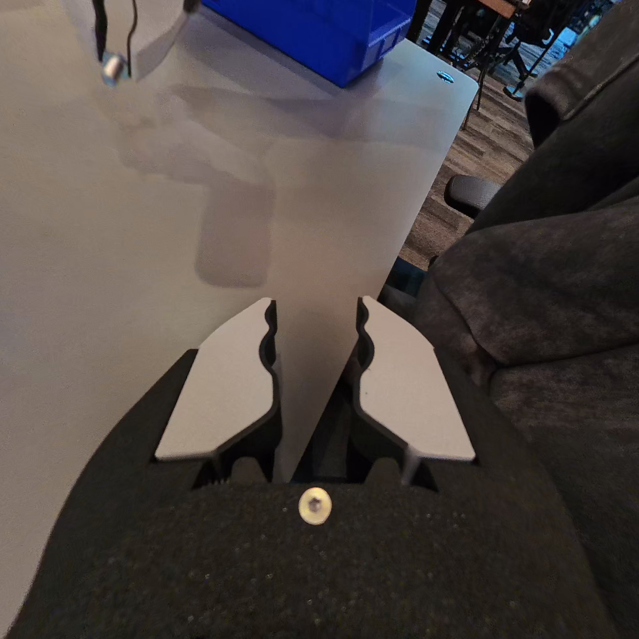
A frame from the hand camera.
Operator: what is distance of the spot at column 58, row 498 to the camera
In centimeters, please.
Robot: Around 11.4 centimeters.
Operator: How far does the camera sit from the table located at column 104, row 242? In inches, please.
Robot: Around 6.7 inches.
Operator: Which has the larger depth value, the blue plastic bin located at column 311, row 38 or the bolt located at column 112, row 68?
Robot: The blue plastic bin.
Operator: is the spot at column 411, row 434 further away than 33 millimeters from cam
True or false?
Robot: True.
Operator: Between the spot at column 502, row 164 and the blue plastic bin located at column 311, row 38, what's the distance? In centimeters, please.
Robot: Around 242.8 centimeters.
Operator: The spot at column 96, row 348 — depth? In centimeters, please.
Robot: Around 14.3 centimeters.
